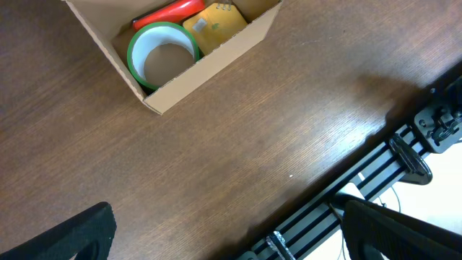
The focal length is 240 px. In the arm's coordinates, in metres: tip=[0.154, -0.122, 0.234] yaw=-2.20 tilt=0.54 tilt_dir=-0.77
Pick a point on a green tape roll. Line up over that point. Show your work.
Green tape roll: pixel (162, 32)
Spot straight below the gripper: (216, 165)
Offset right in the picture ≈ -0.076 m
Offset up in the picture ≈ 0.178 m
Picture right, in the arm's axes = (cos(yaw), sin(yaw)) = (cos(-2.20), sin(-2.20)) = (-0.589, -0.808)
Picture up, in the arm's axes = (-sin(yaw), cos(yaw)) = (0.808, -0.589)
Move = offset right × picture right + offset up × picture up = -0.076 × (-0.589, -0.808) + 0.178 × (0.808, -0.589) = (0.189, -0.043) m
New position = tip + move = (0.154, -0.122) + (0.189, -0.043) = (0.343, -0.165) m
Distance to move = √(0.189² + (-0.043)²) = 0.194 m
Lined up before moving (within 0.02 m)? 0.194 ≥ 0.02, so no
